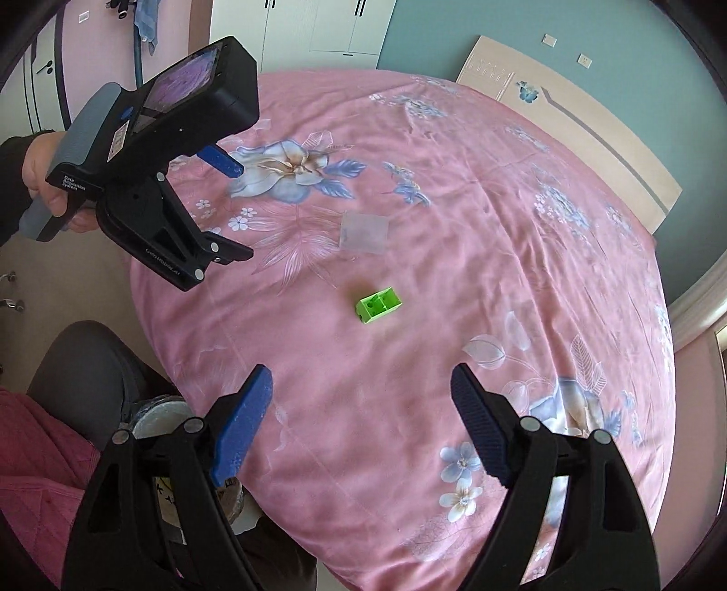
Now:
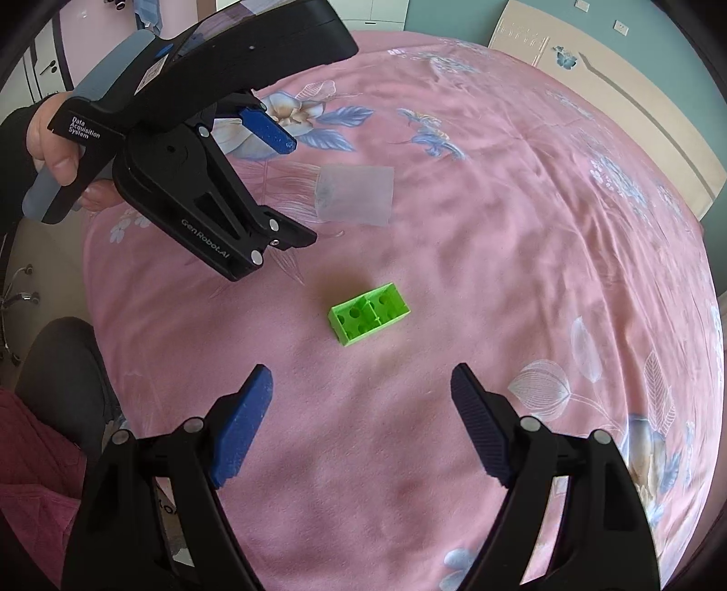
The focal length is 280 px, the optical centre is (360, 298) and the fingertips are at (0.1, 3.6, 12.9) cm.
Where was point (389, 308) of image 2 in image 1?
[390, 301]
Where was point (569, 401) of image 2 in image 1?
[504, 359]
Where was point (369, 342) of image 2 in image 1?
[379, 321]
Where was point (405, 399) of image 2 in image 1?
[402, 353]
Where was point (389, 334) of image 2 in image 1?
[390, 317]
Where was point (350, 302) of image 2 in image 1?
[369, 298]
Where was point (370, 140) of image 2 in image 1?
[365, 189]
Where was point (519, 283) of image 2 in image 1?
[466, 289]
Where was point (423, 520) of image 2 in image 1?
[423, 423]
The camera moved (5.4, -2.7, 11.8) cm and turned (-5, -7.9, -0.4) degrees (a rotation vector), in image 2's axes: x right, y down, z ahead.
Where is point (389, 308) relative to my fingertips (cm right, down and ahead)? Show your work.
Same point in image 1: (390, 301)
Lens distortion: small
With the camera's turn undone = (390, 301) rotated by (5, 7.9, 0.4) degrees = (430, 277)
Shift in x = 430 - 389 = 41 px
Pixels from centre = 430 - 360 = 70 px
Depth = (focal length × move right - pixels from centre × move ahead) / shift = (280 × 5.4 - 70 × 11.8) / 41 = (1512 - 826) / 41 = 686 / 41 = 16.7 cm
Right of the camera = (x - centre x) × depth / focal length = (389 - 360) × 16.7 / 280 = 1.7 cm
Down from the camera = (y - centre y) × depth / focal length = (308 - 298) × 16.7 / 280 = 0.6 cm
From the fingertips = (right, down, depth) - fingertips = (1.7, 0.6, 16.7) - (0.1, 3.6, 12.9) = (1.6, -3.0, 3.8) cm
Would closing now pinch that exact spot? no
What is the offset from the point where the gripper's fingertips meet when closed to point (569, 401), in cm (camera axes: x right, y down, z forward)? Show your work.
Same point in image 1: (504, 359)
Lens distortion: too large to triangulate
Estimated depth ≈ 15.4 cm
Right of the camera ≈ 15.5 cm
Down from the camera ≈ 7.7 cm
From the fingertips = (right, down, depth) - fingertips = (15.5, 7.7, 15.4) - (0.1, 3.6, 12.9) = (15.4, 4.1, 2.5) cm
Would closing now pinch that exact spot? no
